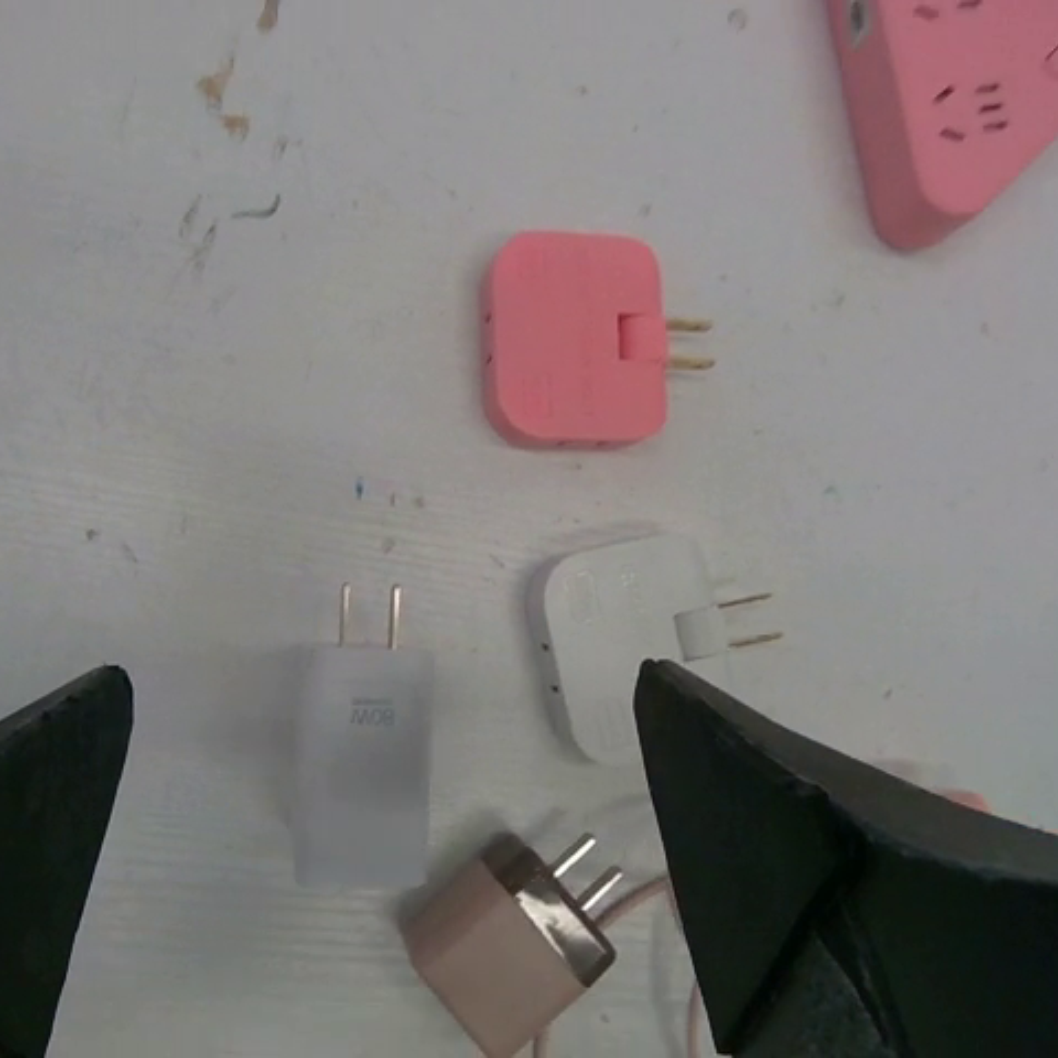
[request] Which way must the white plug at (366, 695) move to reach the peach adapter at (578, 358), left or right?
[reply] right
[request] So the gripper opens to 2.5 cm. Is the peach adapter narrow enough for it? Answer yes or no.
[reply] no
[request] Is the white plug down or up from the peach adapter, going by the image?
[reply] down
